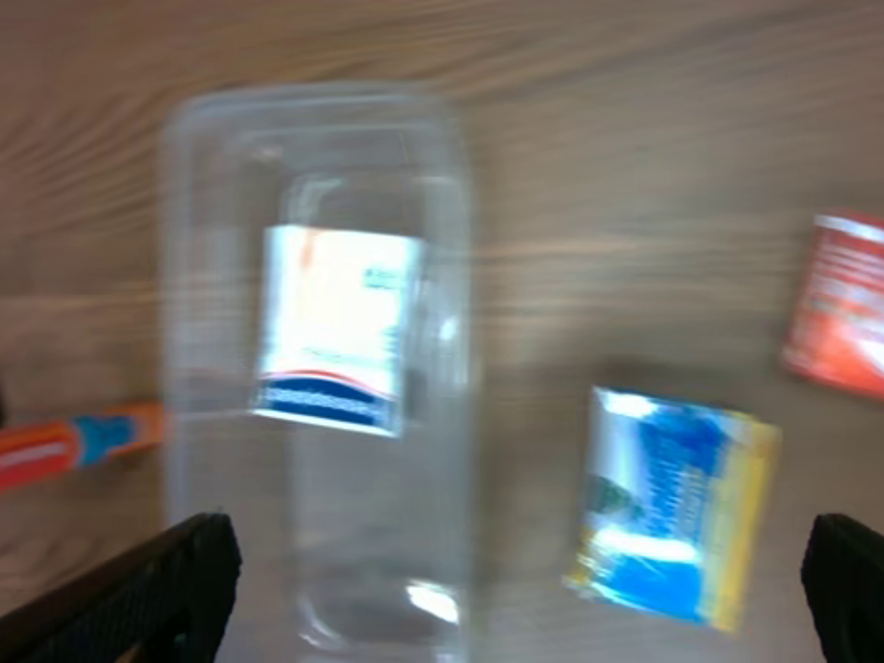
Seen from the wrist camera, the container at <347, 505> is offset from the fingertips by 10.4 centimetres left.
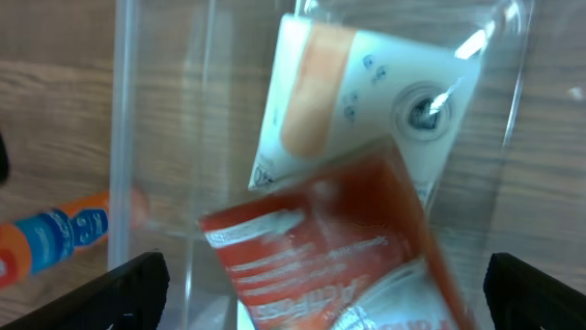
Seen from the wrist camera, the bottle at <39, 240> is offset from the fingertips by 12.9 centimetres left.
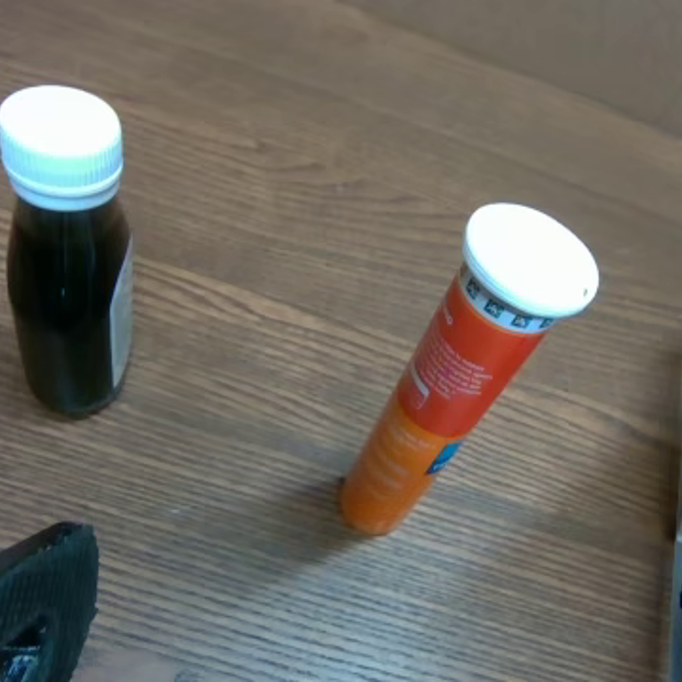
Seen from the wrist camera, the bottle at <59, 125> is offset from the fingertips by 8.4 centimetres left.
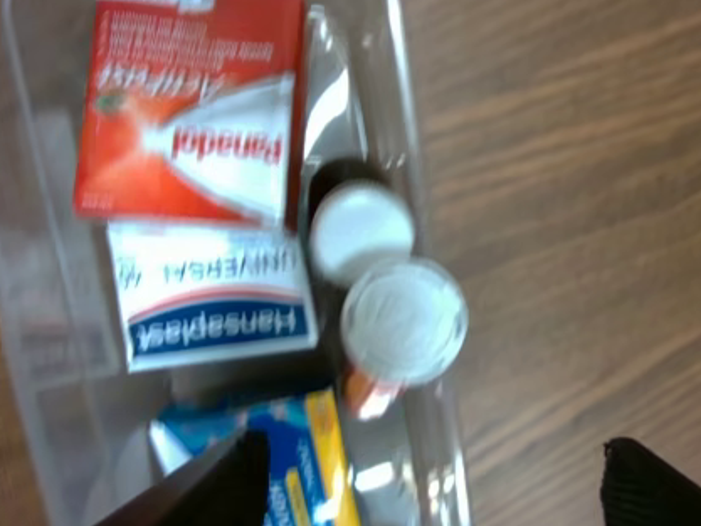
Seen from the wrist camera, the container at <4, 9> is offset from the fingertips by 18.6 centimetres left.
